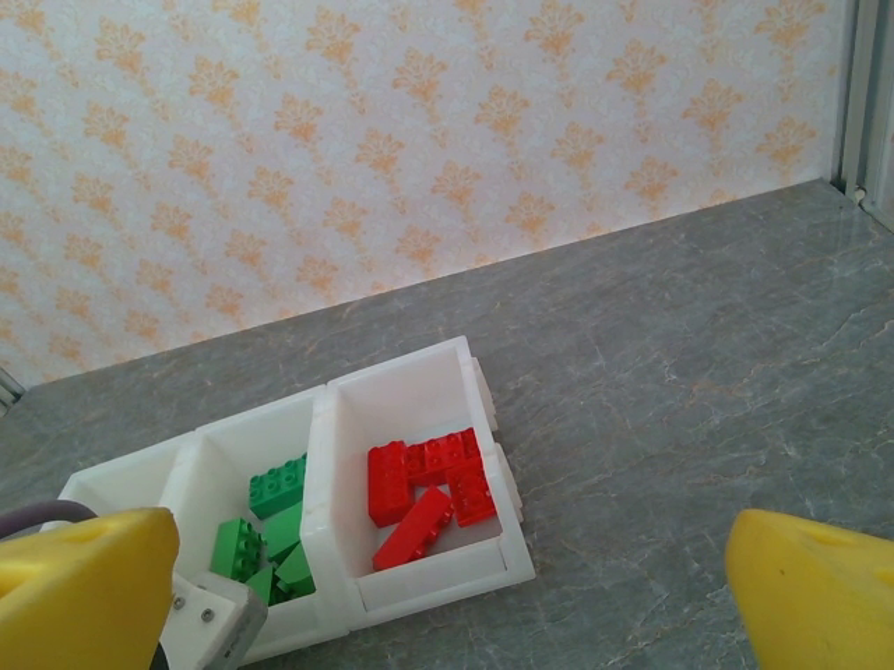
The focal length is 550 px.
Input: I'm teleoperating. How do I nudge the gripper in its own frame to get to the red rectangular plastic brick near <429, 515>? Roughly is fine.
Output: Left: 2 cm / down: 20 cm / forward: 21 cm
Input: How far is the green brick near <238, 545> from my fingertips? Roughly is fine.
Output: 37 cm
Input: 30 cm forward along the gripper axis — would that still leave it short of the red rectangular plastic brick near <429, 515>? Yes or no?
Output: No
